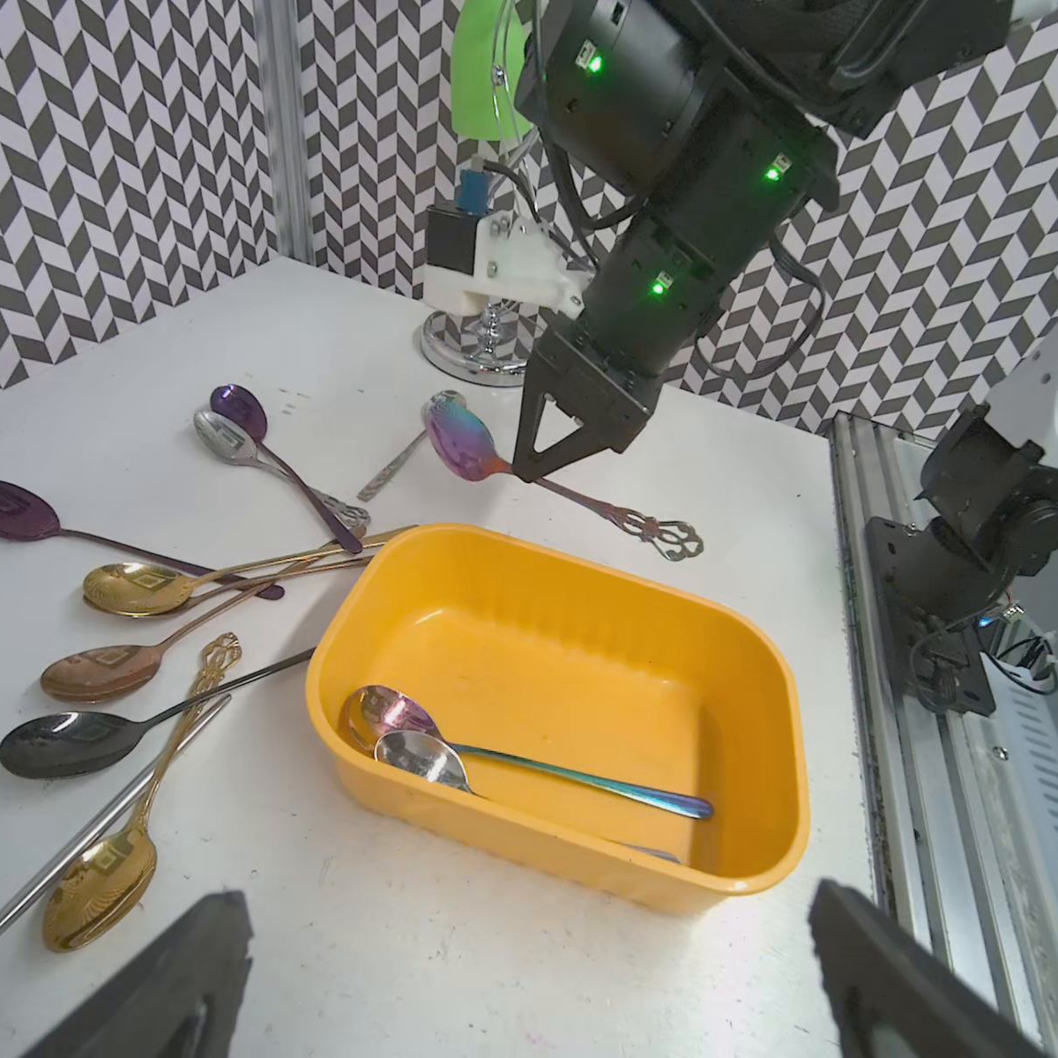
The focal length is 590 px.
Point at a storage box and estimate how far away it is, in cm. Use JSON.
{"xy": [563, 663], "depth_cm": 38.4}
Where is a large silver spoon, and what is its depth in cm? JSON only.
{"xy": [222, 435], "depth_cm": 47.0}
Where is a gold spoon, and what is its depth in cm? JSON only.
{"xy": [105, 883], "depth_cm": 25.2}
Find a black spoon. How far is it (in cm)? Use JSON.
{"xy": [63, 743], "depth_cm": 28.5}
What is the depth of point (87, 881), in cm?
25.2
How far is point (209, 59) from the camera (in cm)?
59.5
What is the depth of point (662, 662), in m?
0.380
